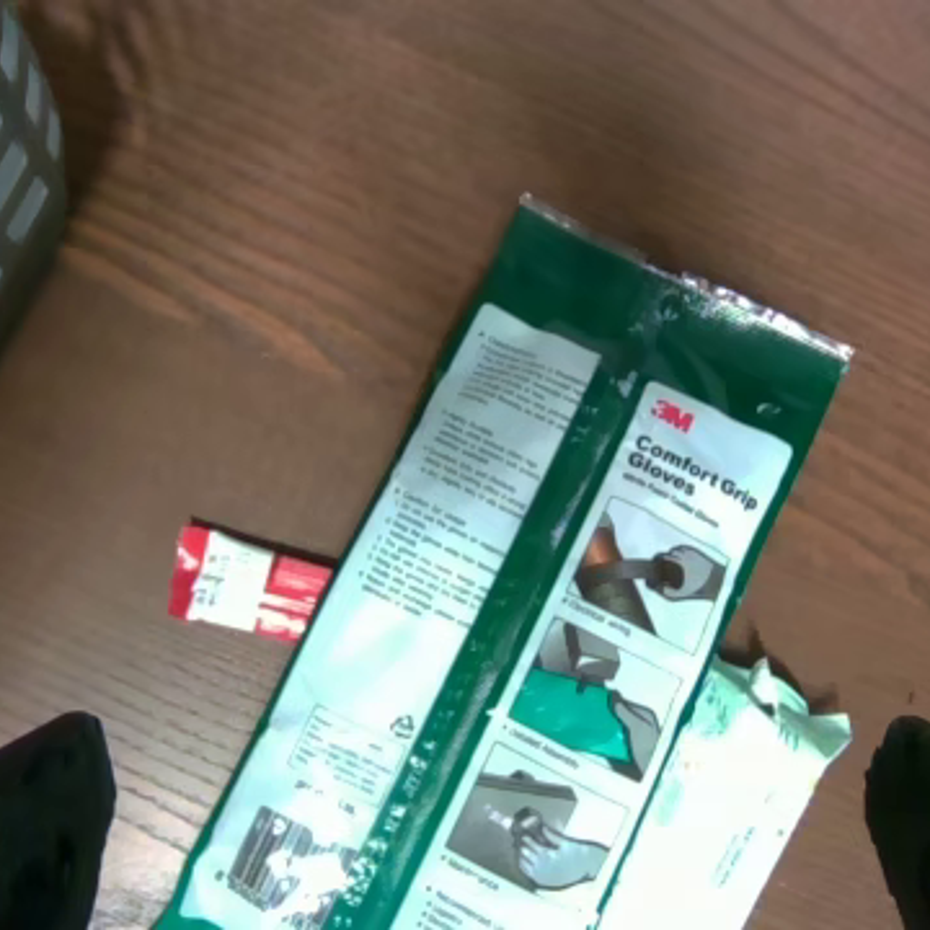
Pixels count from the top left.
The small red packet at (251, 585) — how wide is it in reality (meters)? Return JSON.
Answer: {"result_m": 0.031}
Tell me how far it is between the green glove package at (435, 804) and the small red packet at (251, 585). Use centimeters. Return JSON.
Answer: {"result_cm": 10.0}
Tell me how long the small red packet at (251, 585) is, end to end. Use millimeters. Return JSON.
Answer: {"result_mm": 53}
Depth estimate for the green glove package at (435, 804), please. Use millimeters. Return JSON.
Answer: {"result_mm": 283}
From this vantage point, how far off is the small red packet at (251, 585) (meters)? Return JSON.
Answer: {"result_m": 0.304}
